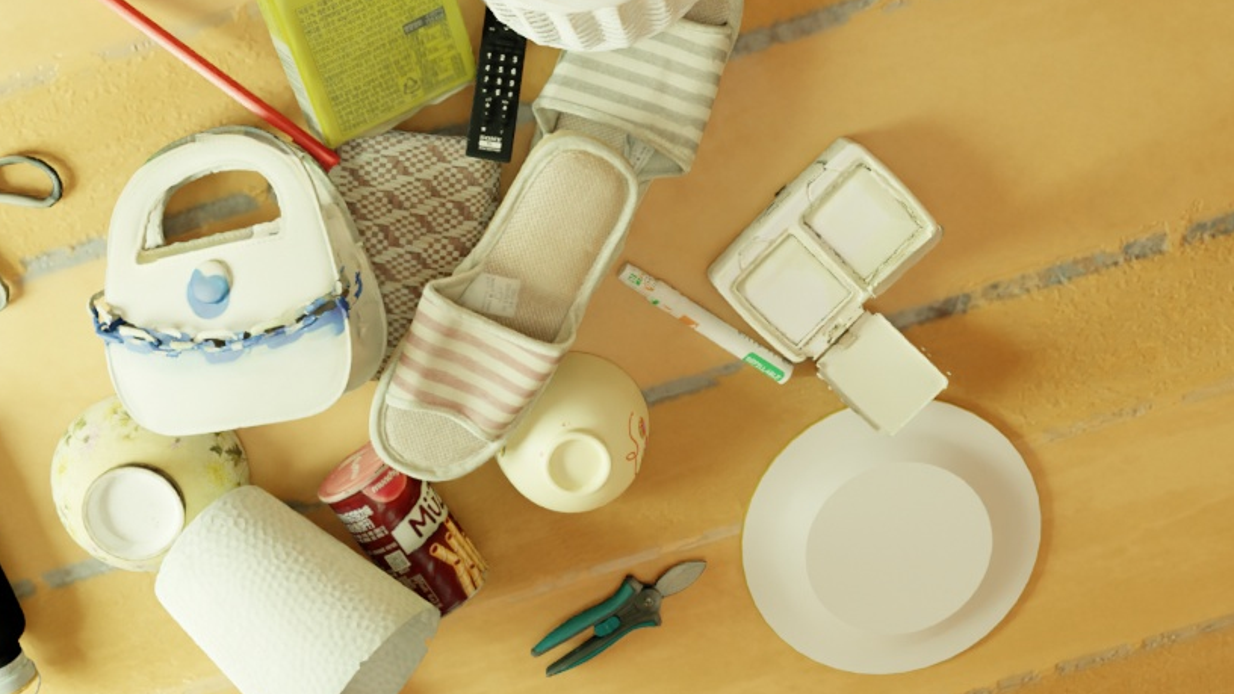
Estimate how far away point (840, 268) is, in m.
0.90
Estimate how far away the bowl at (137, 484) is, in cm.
99.2
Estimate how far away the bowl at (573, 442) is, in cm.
98.6
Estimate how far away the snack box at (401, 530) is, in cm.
100.1
